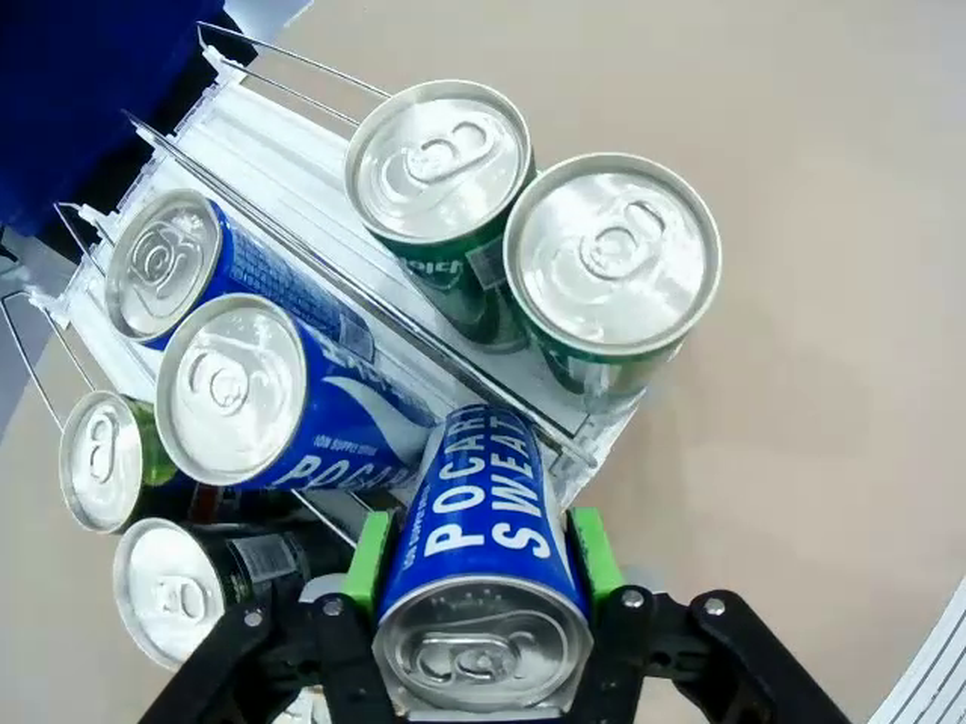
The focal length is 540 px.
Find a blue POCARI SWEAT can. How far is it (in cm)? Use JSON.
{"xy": [266, 406], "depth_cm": 12.7}
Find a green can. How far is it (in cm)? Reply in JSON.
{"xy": [612, 255], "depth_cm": 12.4}
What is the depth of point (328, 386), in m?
0.14
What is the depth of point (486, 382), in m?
0.26
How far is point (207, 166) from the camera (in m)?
0.33
